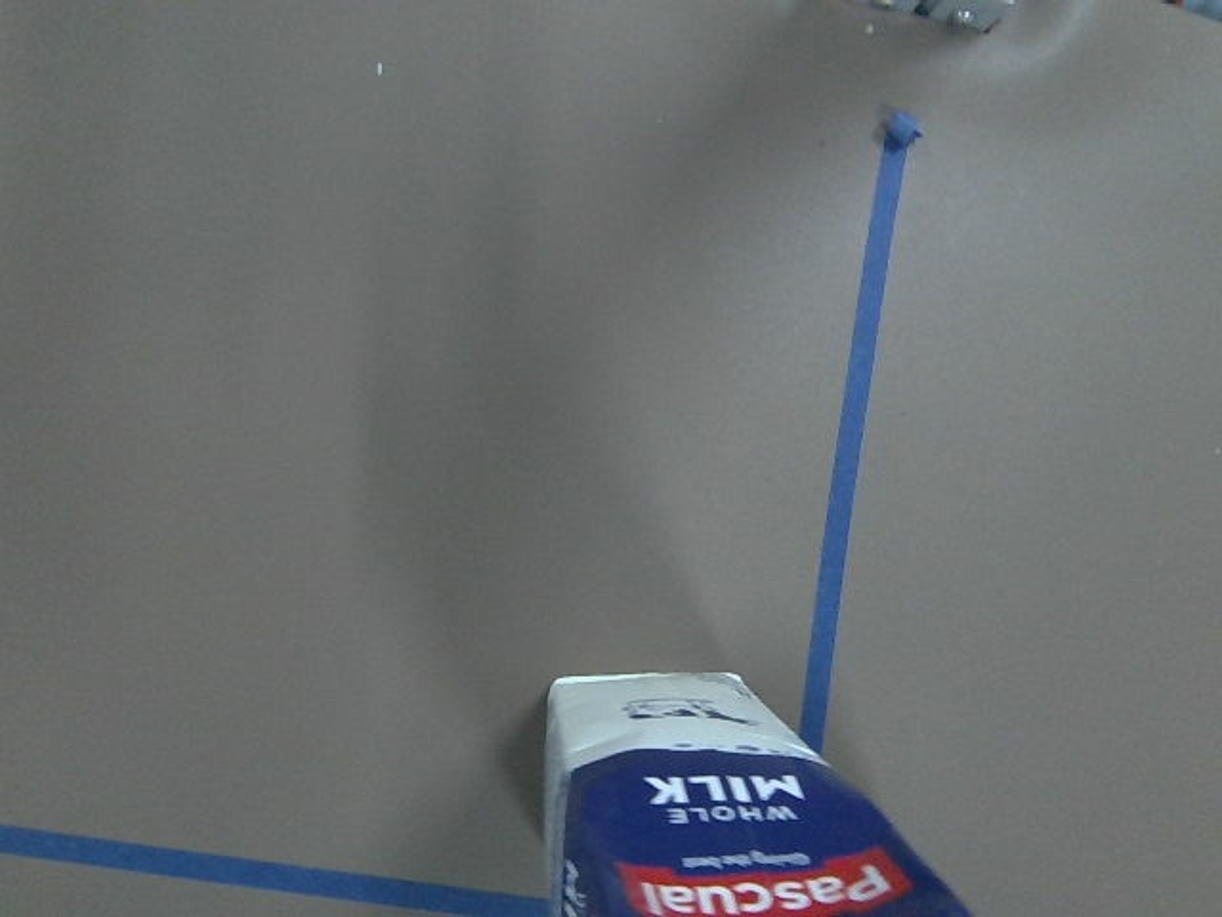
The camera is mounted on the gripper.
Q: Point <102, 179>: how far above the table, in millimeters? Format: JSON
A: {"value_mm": 0}
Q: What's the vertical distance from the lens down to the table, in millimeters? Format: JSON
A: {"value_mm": 344}
